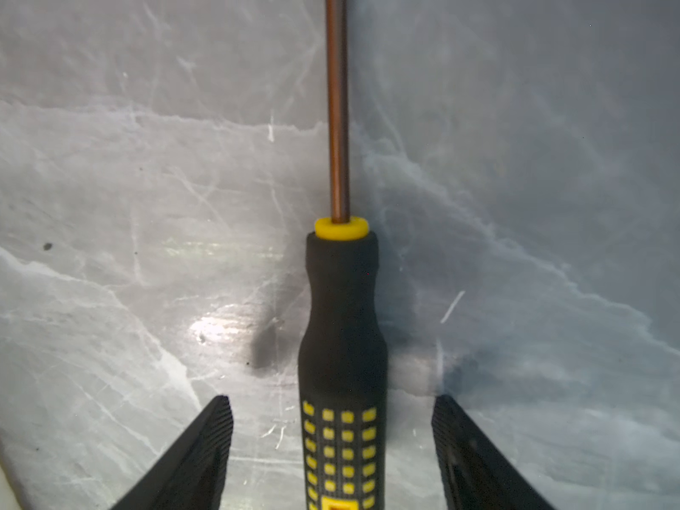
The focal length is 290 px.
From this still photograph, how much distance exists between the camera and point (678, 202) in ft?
0.23

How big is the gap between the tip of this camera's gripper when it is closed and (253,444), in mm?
49

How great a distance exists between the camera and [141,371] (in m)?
0.12

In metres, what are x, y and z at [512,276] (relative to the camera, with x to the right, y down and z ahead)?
(0.049, 0.005, 0.081)

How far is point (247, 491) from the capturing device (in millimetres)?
130

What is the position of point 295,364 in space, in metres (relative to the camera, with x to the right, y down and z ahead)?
(-0.016, 0.036, 0.103)

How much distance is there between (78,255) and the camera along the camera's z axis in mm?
101

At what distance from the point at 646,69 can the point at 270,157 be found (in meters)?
0.09

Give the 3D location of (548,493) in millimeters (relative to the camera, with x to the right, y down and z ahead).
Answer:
(77, 82, 105)

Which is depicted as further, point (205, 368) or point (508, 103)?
point (205, 368)

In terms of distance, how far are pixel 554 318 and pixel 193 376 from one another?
12.6cm

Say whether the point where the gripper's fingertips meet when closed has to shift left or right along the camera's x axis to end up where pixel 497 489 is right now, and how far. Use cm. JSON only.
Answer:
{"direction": "right", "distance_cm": 3.2}

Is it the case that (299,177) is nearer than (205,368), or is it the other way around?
(299,177)

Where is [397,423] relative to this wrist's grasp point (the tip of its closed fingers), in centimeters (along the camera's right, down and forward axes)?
(2.0, 0.7, 0.9)

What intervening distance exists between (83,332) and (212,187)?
83 millimetres

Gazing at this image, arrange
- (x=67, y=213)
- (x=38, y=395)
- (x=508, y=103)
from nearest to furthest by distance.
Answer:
(x=508, y=103), (x=67, y=213), (x=38, y=395)

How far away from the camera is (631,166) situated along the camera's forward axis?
69 mm

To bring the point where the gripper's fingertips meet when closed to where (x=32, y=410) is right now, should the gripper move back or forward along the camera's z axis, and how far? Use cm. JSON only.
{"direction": "forward", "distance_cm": 3.8}

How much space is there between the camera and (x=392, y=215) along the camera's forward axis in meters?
0.08

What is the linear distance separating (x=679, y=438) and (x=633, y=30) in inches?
4.45

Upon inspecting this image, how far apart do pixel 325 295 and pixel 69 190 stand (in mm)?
91

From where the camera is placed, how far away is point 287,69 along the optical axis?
0.239ft

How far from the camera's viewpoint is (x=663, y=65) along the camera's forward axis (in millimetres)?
63

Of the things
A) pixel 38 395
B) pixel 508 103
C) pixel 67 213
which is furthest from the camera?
pixel 38 395

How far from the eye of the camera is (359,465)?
7.6 centimetres

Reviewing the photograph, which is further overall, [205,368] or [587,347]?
[205,368]

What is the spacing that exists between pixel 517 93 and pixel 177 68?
87 millimetres
